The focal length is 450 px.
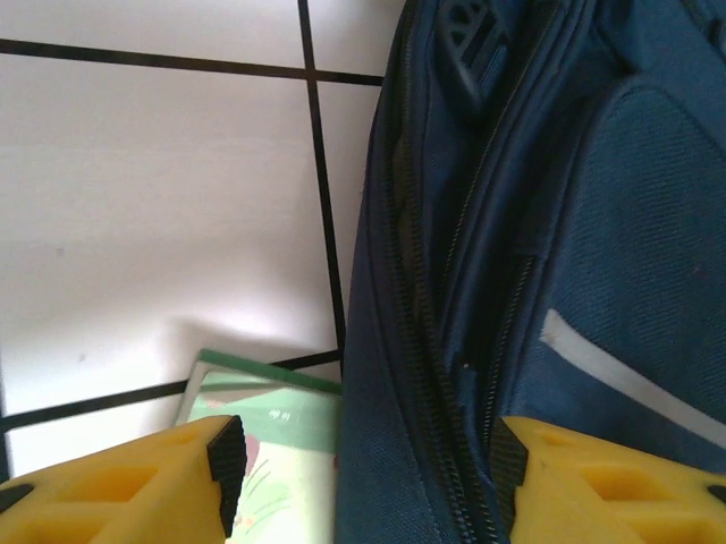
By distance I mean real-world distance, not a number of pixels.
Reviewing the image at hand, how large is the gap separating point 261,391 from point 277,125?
8.9cm

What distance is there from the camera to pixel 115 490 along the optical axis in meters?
0.07

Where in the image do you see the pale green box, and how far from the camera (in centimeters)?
[284,453], 14.4 centimeters

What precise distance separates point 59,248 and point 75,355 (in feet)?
0.10

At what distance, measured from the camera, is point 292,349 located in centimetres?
15.2

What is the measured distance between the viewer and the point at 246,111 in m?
0.15

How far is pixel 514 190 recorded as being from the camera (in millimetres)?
149

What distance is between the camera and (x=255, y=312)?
147 millimetres

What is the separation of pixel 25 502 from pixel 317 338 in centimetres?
10.0

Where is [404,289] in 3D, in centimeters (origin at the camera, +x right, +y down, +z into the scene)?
(1.3, 0.4, 13.3)

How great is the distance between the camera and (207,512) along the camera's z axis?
75mm

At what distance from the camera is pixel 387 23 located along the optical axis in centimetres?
17.4

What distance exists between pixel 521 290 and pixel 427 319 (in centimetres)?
3.6

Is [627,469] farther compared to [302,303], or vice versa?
[302,303]

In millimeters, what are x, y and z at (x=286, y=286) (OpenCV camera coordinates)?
(-25, 4, 152)

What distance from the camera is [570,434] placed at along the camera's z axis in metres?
0.08

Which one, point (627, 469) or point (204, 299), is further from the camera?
point (204, 299)

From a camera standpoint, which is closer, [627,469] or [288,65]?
[627,469]
